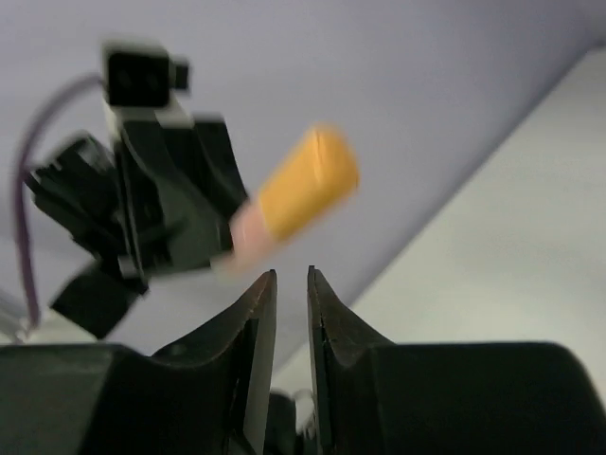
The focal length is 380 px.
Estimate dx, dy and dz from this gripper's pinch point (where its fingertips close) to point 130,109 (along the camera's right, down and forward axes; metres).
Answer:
(-0.110, -0.099, 0.096)

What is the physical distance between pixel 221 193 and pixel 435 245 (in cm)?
48.8

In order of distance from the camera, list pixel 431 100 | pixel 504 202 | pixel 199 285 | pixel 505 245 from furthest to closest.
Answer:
1. pixel 199 285
2. pixel 431 100
3. pixel 504 202
4. pixel 505 245

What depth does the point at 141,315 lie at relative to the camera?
69.2 centimetres

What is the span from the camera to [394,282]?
0.633 m

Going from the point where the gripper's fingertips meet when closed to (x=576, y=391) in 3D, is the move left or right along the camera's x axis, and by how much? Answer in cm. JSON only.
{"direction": "right", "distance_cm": 2.9}

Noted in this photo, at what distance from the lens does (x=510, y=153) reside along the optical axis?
1.989 ft

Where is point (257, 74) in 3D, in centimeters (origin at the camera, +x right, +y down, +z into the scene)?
(-7.7, -25.0, 59.9)

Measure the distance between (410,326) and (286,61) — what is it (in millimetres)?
450

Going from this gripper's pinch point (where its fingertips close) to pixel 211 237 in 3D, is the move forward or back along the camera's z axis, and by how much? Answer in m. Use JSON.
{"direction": "forward", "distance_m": 0.034}

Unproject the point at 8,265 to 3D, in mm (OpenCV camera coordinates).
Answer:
(-472, 57, 590)

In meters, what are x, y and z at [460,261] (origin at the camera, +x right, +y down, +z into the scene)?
(0.221, 0.044, 0.529)

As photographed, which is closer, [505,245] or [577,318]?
[577,318]

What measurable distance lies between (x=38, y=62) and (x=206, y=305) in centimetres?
46.7

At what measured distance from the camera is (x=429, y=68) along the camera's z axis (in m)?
0.626

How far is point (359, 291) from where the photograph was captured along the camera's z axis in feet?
2.378

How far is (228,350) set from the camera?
0.230 ft

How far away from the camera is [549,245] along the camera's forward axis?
0.424m

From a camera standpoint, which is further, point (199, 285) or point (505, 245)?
point (199, 285)

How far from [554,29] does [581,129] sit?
241 millimetres

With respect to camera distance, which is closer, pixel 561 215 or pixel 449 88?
pixel 561 215

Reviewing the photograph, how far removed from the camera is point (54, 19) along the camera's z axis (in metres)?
0.533

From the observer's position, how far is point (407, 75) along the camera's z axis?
0.625 m

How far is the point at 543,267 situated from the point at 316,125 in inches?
15.56

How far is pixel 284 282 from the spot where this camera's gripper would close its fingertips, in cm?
56.2

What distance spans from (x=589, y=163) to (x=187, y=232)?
0.494 meters

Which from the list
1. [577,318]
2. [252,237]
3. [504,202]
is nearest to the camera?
[252,237]
